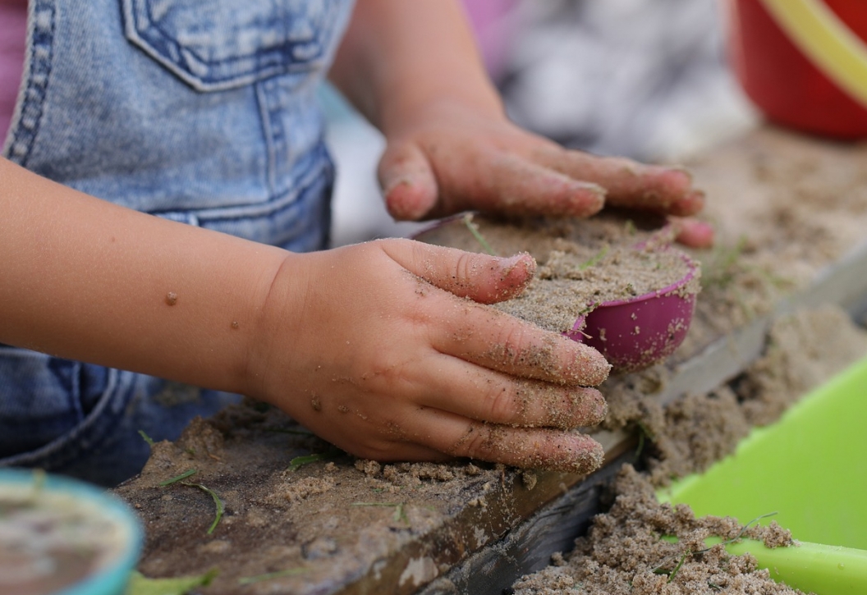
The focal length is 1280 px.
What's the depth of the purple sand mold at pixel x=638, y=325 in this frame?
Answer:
The purple sand mold at pixel x=638, y=325 appears at a camera distance of 38.1 centimetres.
